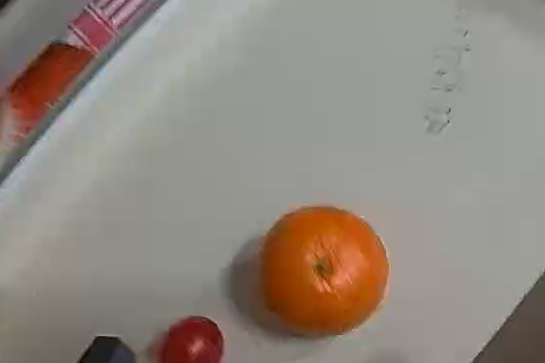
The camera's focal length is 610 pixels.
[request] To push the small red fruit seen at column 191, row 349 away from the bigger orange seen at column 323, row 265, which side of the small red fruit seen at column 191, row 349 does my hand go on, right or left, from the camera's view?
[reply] right
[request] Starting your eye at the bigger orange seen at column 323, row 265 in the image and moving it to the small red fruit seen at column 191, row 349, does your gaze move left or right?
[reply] left
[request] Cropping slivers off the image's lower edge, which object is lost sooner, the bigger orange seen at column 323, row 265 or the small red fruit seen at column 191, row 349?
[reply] the small red fruit
